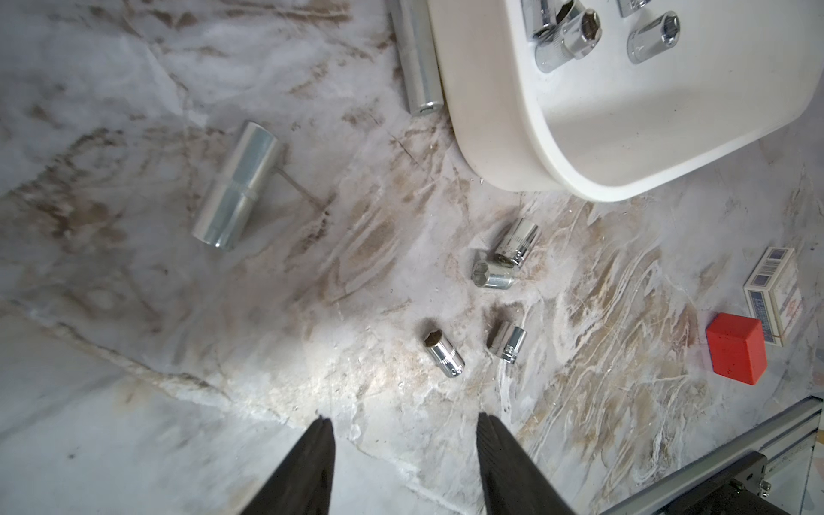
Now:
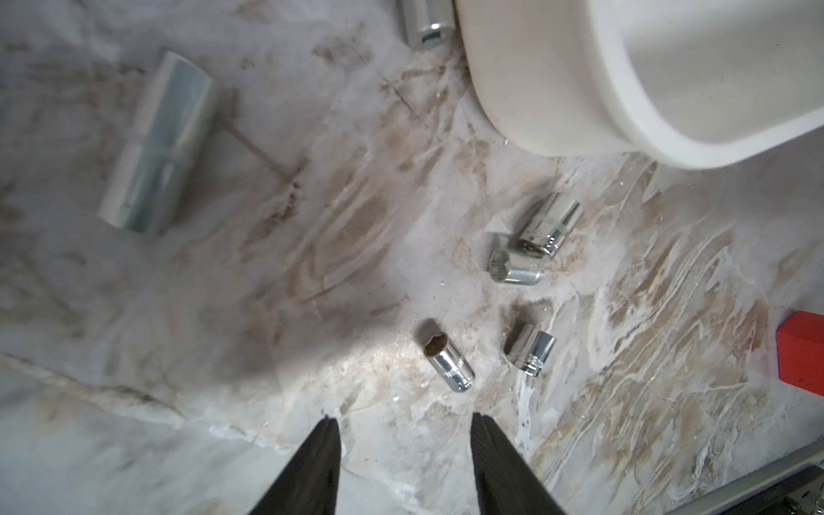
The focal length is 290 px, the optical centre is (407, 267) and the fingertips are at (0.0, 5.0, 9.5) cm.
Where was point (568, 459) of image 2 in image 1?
[545, 442]
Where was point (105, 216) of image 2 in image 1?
[197, 235]
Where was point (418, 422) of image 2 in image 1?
[419, 407]
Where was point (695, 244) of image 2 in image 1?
[632, 258]
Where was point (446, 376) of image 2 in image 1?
[441, 364]
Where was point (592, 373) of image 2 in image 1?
[559, 365]
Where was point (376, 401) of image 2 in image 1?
[385, 387]
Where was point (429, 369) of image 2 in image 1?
[428, 360]
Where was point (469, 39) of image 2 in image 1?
[453, 111]
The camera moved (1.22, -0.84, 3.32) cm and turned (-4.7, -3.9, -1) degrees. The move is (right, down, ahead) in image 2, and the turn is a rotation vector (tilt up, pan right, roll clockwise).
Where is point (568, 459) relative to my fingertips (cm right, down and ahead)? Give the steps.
Same point in image 1: (545, 442)
Lens distortion: small
Corrected for the turn = (545, 442) rotated by (4.7, 3.9, 1) degrees = (560, 419)
Disparity in y = 419 - 459 = -40 px
Pixels from centre = 419 - 267 = 152 px
Depth = (focal length · move down - pixels from centre · move ahead) / disparity = (290 · (-0.84) - 152 · 3.32) / (-40) = (-243.6 - 504.64) / (-40) = -748.24 / (-40) = 18.7 cm
Right of the camera ≈ 10.5 cm
Down from the camera ≈ 11.6 cm
Offset = (right, down, depth) - fingertips = (10.5, 11.6, 18.7) - (0.0, 5.0, 9.5) = (10.5, 6.6, 9.2) cm
Between the fingers? no
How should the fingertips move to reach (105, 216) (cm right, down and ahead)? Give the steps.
Same point in image 1: (197, 235)
Lens distortion: small
Corrected for the turn = (197, 235) rotated by (4.7, 3.9, 1) degrees = (224, 209)
Disparity in x = 224 - 105 = 119 px
Pixels from centre = 224 - 407 = -183 px
Depth = (focal length · move right - pixels from centre · move ahead) / disparity = (290 · 1.22 - (-183) · 3.32) / 119 = (353.8 - (-607.56)) / 119 = 961.36 / 119 = 8.1 cm
Right of the camera = (x - centre x) · depth / focal length = (105 - 407) · 8.1 / 290 = -8.4 cm
Down from the camera = (y - centre y) · depth / focal length = (216 - 267) · 8.1 / 290 = -1.4 cm
Offset = (right, down, depth) - fingertips = (-8.4, -1.4, 8.1) - (0.0, 5.0, 9.5) = (-8.4, -6.4, -1.4) cm
Between the fingers? no
